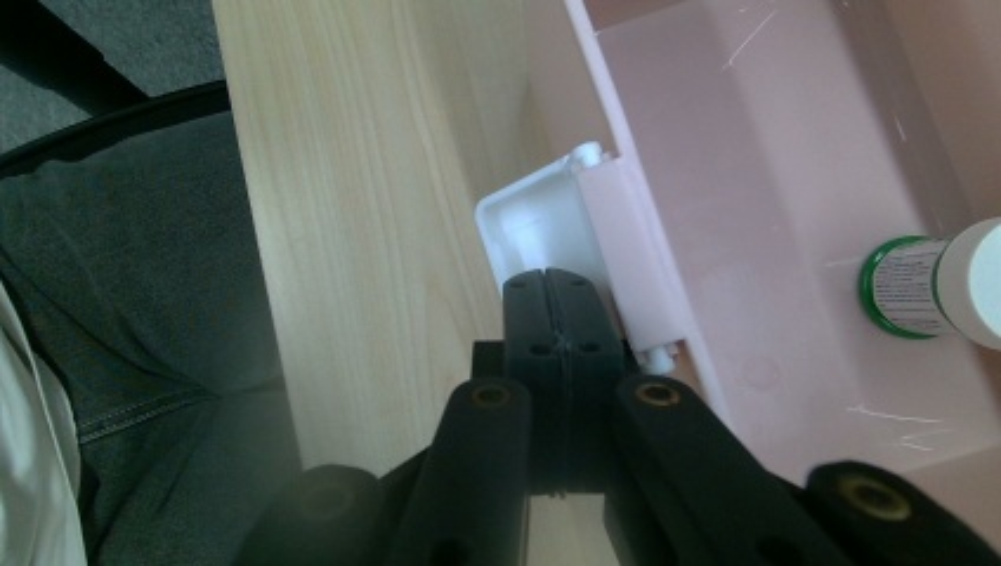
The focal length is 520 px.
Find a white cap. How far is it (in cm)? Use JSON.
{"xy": [969, 281], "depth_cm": 14.6}
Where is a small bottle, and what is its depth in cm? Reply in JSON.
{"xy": [928, 281], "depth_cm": 16.3}
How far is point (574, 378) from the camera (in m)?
0.080
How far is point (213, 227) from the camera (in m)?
0.304
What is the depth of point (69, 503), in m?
0.279
